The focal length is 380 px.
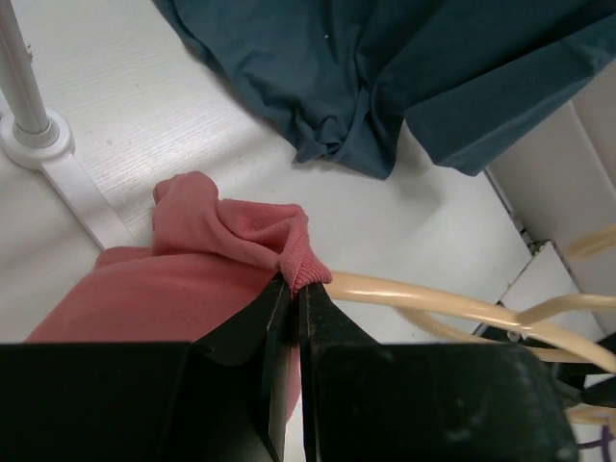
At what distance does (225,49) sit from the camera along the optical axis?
0.468 m

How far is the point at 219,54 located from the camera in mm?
460

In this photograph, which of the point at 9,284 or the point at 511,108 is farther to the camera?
the point at 511,108

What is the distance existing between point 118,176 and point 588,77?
480 mm

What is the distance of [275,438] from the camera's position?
0.085 m

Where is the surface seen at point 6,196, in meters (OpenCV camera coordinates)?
(-0.291, -0.038, 0.355)

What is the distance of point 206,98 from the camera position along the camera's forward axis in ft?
1.520

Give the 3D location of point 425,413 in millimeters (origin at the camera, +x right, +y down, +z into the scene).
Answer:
(9, 14, 30)

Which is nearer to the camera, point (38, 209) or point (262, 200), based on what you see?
point (38, 209)

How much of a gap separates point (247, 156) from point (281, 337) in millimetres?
406

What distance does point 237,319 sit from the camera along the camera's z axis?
95 millimetres

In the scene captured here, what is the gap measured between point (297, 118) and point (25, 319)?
36.6 centimetres

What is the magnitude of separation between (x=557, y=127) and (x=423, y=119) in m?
0.282

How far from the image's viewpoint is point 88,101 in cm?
40.3

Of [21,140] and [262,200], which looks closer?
[21,140]

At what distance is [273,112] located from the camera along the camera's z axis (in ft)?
1.597

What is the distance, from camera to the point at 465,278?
0.604 m

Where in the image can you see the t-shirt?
(192, 240)
